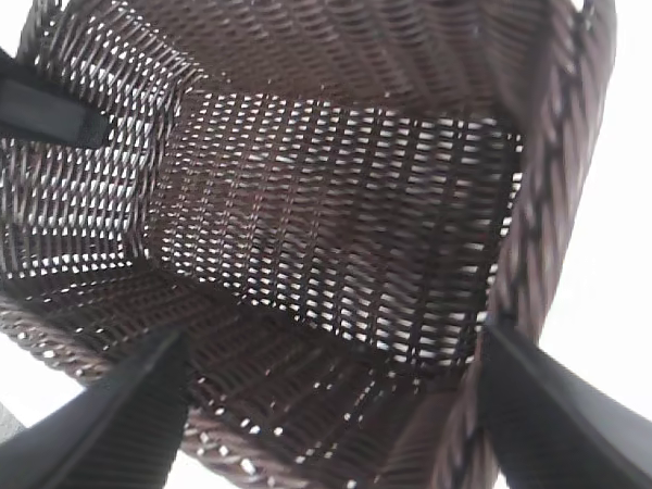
Q1. How far does the camera sit from the spot at (x=449, y=275)?
a. 197 mm
b. 276 mm
c. 544 mm
d. 388 mm
A1. b

Q2. How far is the spot at (x=116, y=430) from me, looking through this camera?
a. 86 mm
b. 168 mm
A2. a

Q3. depth from camera for the spot at (x=458, y=180)
a. 156 mm
b. 522 mm
c. 285 mm
A3. c

Q4. What depth would a depth sensor at the camera report for the spot at (x=555, y=479)?
a. 89 mm
b. 50 mm
A4. a

Q5. Estimate the true distance between the spot at (x=116, y=430) and the spot at (x=601, y=164).
a. 291 mm
b. 145 mm
c. 585 mm
d. 72 mm
A5. a

Q6. Camera distance of the spot at (x=391, y=224)?
a. 294 mm
b. 140 mm
c. 66 mm
d. 618 mm
A6. a

Q7. What's the depth to the spot at (x=602, y=333)?
a. 84 mm
b. 126 mm
c. 190 mm
d. 286 mm
A7. d

